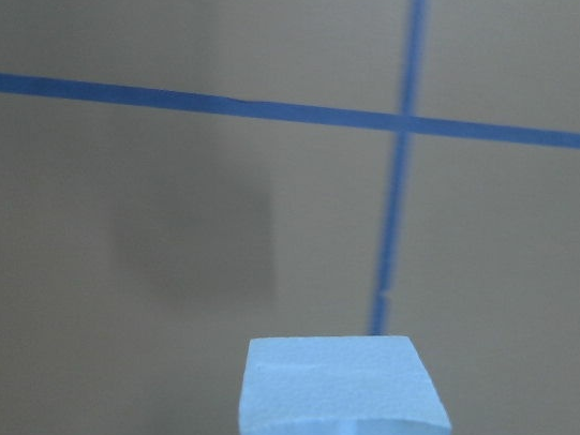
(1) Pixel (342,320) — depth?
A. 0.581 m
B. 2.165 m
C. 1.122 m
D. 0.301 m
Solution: D
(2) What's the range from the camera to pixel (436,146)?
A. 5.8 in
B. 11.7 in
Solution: B
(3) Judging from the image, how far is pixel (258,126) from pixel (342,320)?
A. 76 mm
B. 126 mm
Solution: B
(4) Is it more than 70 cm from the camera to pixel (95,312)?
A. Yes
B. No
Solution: B
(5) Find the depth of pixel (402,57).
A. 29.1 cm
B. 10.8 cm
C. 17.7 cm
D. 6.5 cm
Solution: A
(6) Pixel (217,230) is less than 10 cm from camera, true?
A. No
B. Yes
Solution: A
